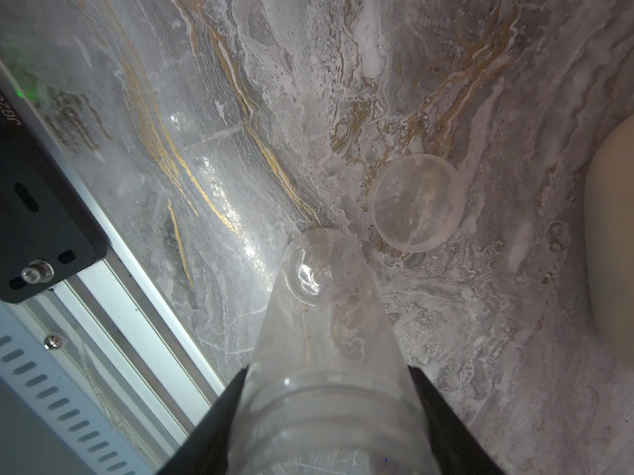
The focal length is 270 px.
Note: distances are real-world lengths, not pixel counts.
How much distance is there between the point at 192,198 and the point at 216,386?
5.18 inches

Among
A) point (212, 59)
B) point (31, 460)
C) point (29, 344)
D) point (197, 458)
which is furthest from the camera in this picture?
point (31, 460)

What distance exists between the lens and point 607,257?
0.158 meters

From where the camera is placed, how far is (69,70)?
0.468 feet

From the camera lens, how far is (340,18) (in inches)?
5.39

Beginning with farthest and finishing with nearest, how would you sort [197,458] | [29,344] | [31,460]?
[31,460]
[29,344]
[197,458]

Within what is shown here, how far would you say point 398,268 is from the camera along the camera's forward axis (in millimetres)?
177

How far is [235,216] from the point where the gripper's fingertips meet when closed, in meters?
0.108

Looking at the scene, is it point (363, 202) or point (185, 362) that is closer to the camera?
point (363, 202)

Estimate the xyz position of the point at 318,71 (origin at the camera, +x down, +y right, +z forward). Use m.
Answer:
(-0.085, 0.001, 0.144)

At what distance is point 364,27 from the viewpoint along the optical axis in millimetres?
138

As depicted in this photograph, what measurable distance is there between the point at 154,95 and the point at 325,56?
0.095m

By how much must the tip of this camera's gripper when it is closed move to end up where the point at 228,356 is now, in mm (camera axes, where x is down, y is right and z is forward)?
(31, -67, 99)

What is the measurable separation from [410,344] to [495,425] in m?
0.111

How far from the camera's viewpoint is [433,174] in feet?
0.525

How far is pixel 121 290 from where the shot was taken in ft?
0.587

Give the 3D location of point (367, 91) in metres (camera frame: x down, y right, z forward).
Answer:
(-0.076, 0.029, 0.147)

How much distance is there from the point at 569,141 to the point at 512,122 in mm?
39

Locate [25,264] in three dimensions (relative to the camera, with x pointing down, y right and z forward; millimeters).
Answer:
(15, -170, 162)

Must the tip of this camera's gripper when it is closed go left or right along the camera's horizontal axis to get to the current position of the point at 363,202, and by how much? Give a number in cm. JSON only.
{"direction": "right", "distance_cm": 2.5}

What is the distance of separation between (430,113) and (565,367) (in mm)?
215

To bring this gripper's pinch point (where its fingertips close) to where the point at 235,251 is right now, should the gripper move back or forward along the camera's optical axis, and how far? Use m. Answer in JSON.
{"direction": "forward", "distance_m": 0.077}

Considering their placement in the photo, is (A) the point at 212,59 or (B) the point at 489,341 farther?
(B) the point at 489,341

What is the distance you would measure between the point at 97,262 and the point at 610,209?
1.015 ft

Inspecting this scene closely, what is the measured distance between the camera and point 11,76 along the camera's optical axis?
14.3 cm

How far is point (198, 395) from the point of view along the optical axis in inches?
8.05

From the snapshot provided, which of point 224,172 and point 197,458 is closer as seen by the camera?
point 197,458
